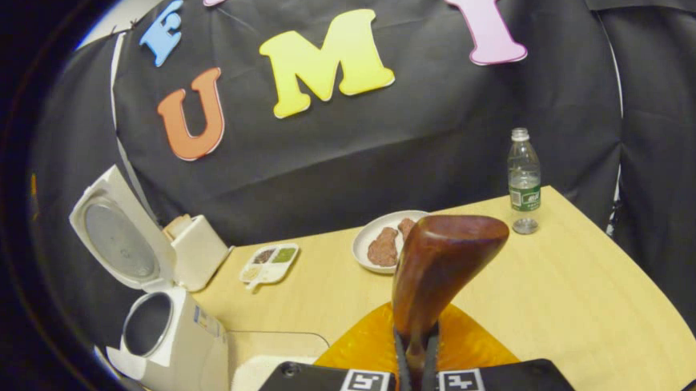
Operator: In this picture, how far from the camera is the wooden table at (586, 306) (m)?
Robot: 0.207 m, roughly.
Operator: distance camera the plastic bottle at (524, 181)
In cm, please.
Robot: Somewhere near 36.3 cm.
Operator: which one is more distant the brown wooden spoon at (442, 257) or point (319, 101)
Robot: Point (319, 101) lies farther out.
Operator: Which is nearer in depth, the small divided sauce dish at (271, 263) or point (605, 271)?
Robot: Point (605, 271) is closer.
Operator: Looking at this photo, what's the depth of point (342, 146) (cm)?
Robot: Roughly 70.8 cm.
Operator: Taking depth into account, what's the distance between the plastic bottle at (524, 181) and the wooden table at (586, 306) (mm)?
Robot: I get 263 mm.
